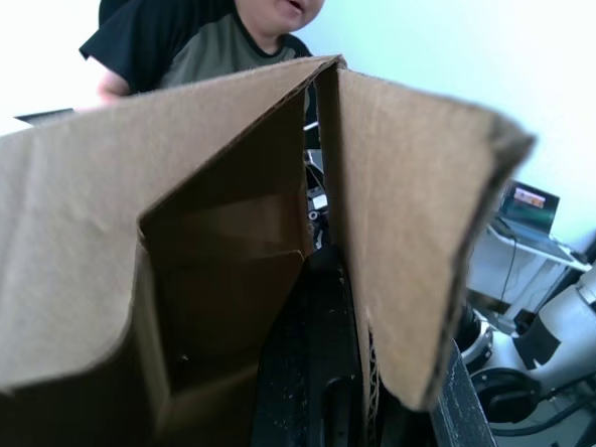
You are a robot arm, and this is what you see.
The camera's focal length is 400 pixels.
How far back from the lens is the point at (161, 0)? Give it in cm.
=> 82.7
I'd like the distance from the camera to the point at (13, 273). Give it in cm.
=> 6.8
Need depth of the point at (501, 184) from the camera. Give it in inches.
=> 1.7
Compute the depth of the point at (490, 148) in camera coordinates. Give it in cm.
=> 4.2
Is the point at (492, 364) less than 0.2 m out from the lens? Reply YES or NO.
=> NO
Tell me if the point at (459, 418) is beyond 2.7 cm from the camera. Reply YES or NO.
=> YES
